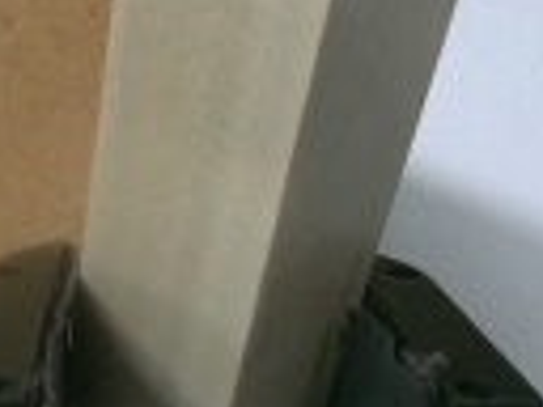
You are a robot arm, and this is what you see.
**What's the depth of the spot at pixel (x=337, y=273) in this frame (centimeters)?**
8.9 cm or so.

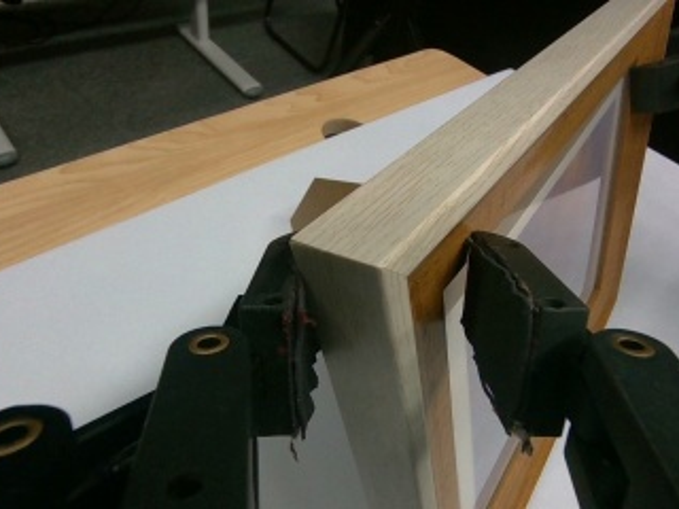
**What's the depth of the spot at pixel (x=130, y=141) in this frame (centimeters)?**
131.5 cm or so.

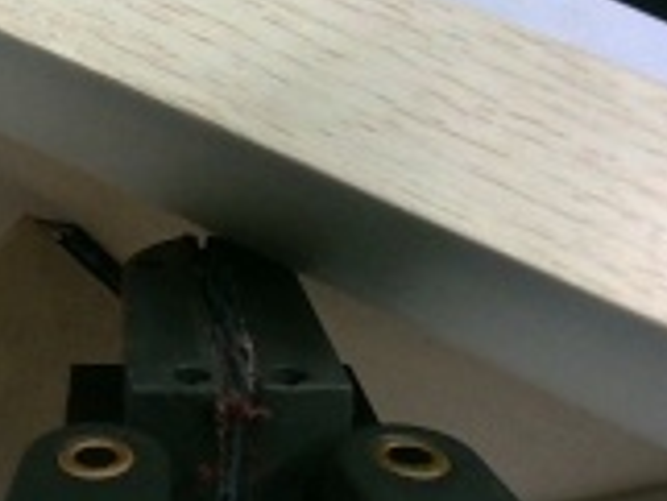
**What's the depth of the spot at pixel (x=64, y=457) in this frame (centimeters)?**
6.9 cm or so.

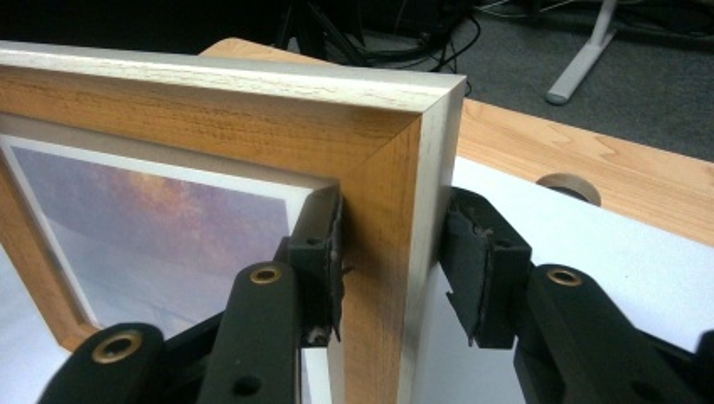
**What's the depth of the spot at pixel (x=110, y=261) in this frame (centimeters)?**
18.1 cm or so.

